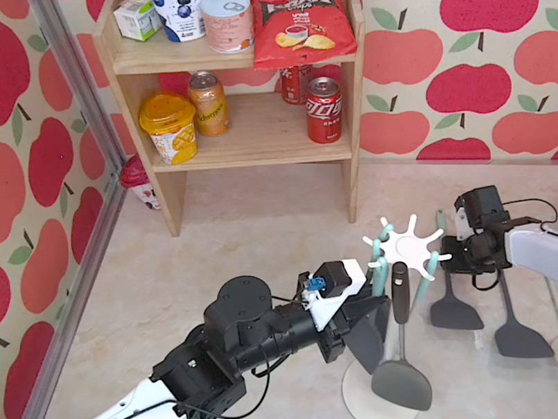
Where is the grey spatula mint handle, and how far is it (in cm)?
(513, 340), 92.5 cm
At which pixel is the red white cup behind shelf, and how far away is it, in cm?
(134, 176), 107.0 cm
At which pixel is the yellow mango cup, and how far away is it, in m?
(174, 137), 0.884 m
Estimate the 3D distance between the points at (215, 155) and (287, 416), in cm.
48.6
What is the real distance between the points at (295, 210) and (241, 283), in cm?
60.7
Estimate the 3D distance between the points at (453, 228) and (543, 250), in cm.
44.3
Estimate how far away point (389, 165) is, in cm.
125.1
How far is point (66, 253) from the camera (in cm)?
105.5
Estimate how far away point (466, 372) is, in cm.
90.7
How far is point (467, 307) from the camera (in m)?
0.977
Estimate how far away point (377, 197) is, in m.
1.167
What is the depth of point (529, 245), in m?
0.708
